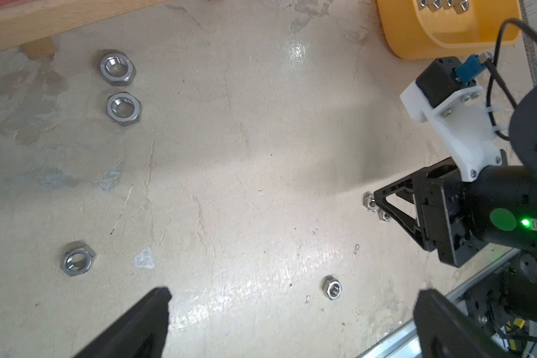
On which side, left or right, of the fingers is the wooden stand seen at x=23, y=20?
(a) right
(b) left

b

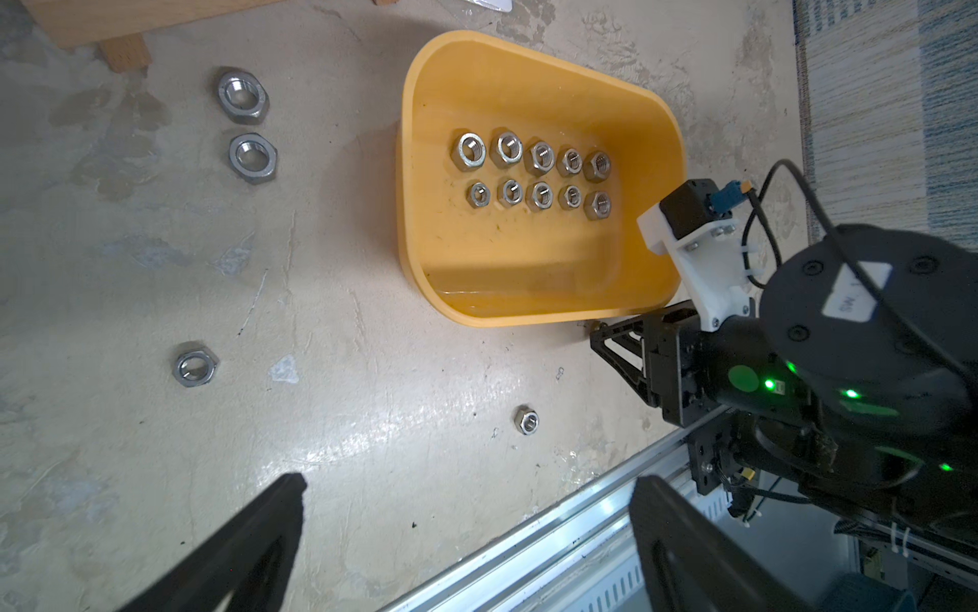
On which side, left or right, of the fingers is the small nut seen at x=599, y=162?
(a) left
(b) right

b

